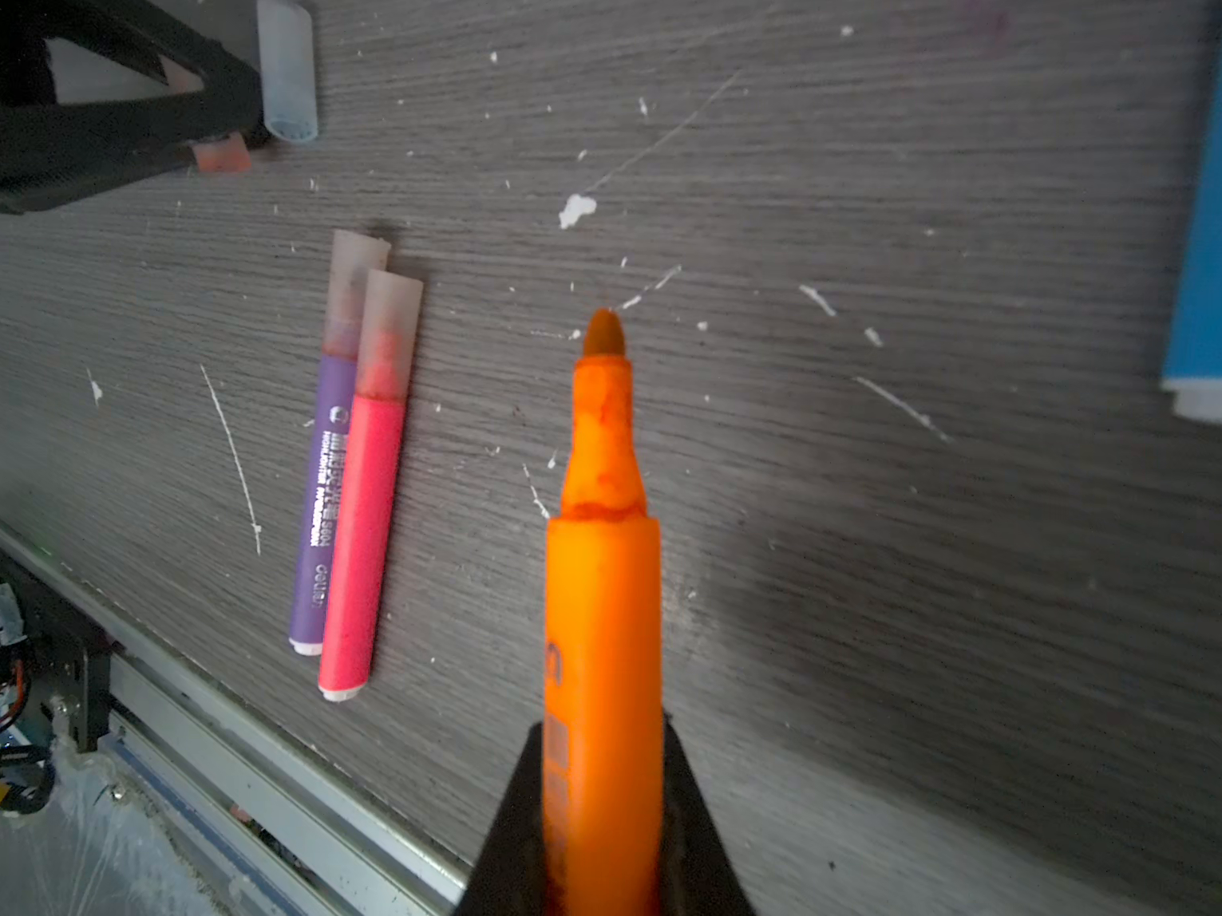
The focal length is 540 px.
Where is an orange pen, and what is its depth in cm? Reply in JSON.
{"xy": [603, 606], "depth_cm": 6.1}
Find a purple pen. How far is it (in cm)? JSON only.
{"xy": [320, 490], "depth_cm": 17.1}
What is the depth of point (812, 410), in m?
0.117
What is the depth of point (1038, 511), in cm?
10.0
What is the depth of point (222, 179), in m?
0.207
